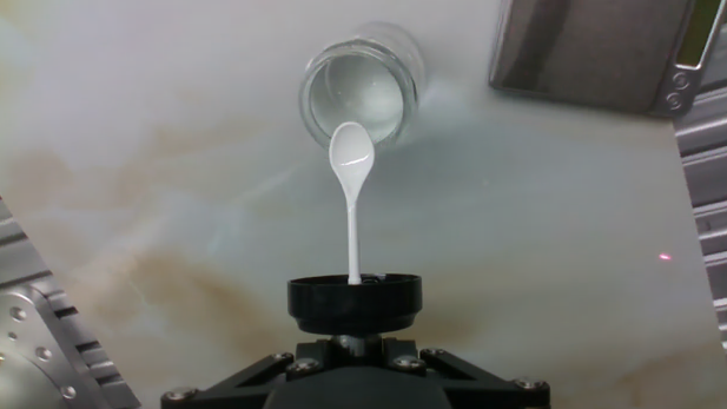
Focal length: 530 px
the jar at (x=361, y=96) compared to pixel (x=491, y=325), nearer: jar at (x=361, y=96)
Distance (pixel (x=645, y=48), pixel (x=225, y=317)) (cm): 38
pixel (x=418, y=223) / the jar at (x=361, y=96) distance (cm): 11
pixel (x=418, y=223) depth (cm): 40
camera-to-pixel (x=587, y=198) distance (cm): 38
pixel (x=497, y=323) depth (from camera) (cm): 43
